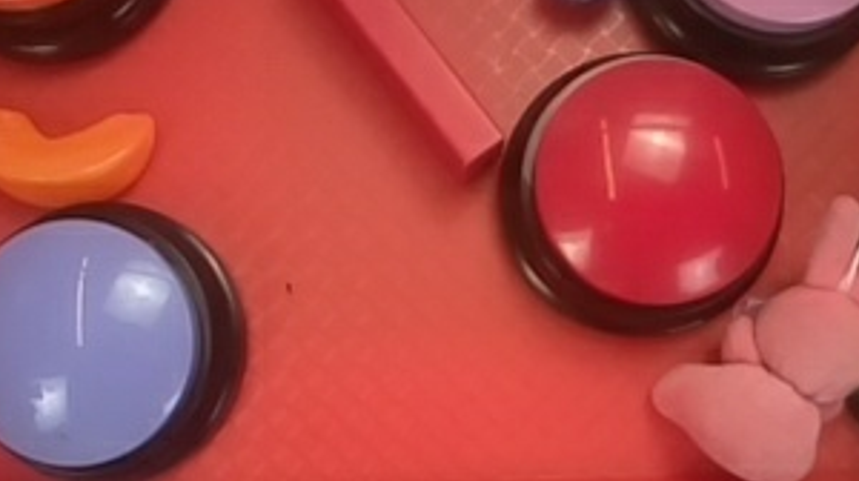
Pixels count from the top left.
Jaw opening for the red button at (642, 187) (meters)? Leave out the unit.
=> 0.081
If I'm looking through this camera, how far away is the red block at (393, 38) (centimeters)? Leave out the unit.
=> 28.0
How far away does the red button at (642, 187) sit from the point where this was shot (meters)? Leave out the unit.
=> 0.267
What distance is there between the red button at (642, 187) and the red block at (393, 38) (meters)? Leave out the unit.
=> 0.086
